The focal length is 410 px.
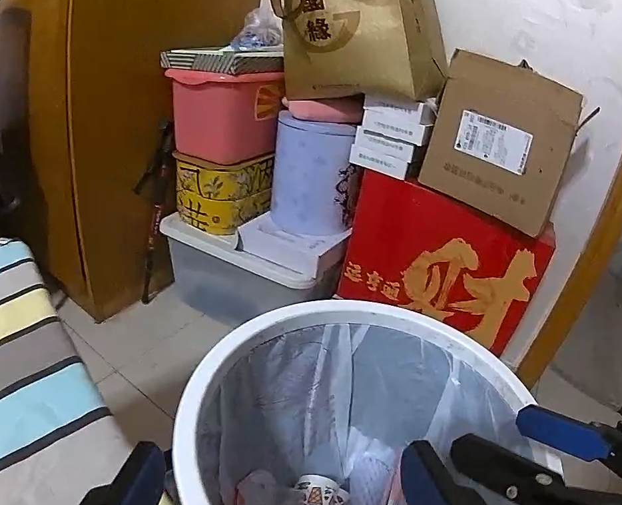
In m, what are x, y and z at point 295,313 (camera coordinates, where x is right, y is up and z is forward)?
(-0.011, -0.043, 0.289)

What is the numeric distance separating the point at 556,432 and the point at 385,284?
680 mm

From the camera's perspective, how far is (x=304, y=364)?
0.306 meters

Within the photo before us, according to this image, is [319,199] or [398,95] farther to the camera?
[319,199]

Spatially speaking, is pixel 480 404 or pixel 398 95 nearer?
pixel 480 404

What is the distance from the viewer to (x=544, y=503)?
0.349 feet

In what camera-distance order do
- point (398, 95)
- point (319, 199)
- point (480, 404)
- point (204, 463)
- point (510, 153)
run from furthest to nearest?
point (319, 199), point (398, 95), point (510, 153), point (480, 404), point (204, 463)

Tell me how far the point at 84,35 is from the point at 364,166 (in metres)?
0.601

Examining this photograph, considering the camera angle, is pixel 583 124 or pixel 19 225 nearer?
pixel 583 124

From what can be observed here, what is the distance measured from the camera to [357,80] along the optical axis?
68.2 cm

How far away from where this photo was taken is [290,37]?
2.373ft

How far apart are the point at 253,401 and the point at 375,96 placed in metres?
0.608

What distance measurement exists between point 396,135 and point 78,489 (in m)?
0.704

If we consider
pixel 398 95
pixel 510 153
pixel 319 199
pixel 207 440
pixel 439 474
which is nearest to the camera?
pixel 439 474

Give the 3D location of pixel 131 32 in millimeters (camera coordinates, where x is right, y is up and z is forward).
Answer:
(-347, 474, 703)

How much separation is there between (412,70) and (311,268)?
1.405 feet

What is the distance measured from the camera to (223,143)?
82.8cm

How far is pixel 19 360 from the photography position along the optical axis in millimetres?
217

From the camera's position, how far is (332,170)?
826 millimetres

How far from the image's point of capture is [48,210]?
32.53 inches

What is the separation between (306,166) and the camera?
83.0cm

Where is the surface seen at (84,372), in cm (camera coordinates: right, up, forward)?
(-14.3, -7.0, 22.3)

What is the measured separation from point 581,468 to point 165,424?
1.000 meters
